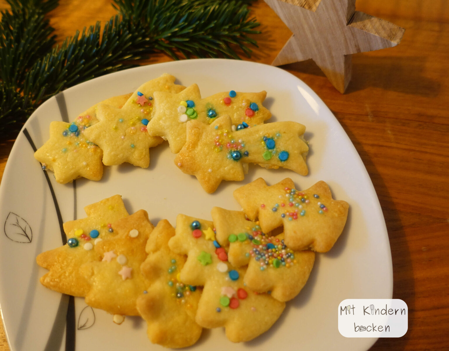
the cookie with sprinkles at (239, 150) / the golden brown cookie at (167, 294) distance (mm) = 93
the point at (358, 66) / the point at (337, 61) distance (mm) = 39
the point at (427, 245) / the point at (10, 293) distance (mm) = 237
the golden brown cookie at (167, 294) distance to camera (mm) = 244
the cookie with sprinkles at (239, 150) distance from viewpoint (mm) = 281
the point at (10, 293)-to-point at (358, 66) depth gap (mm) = 100
